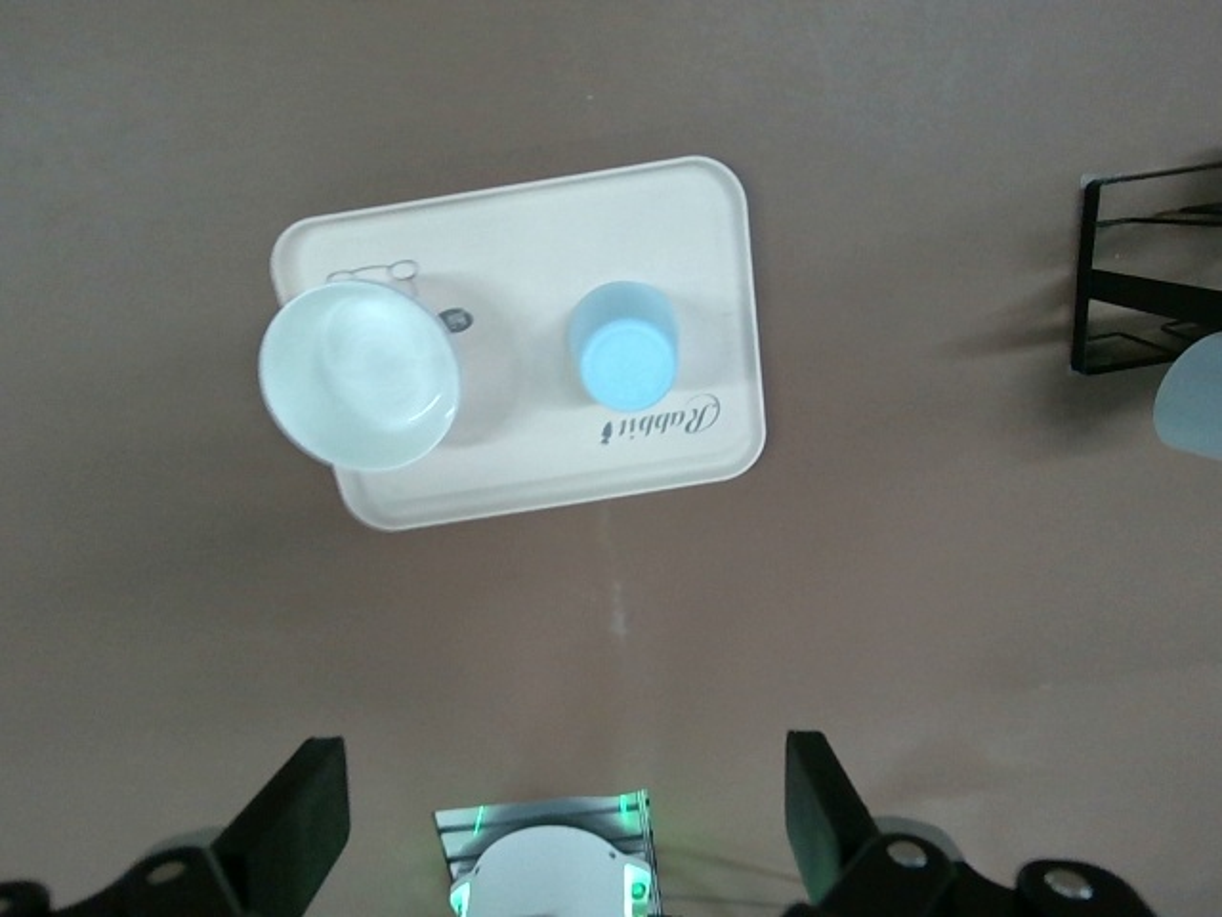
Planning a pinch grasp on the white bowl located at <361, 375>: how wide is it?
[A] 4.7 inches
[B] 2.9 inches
A
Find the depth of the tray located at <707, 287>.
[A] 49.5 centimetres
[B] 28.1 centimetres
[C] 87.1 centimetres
A
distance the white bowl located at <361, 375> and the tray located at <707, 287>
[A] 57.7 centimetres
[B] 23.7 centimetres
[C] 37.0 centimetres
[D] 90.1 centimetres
B
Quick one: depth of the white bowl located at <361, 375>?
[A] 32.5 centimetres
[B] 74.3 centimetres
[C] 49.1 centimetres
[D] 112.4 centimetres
C
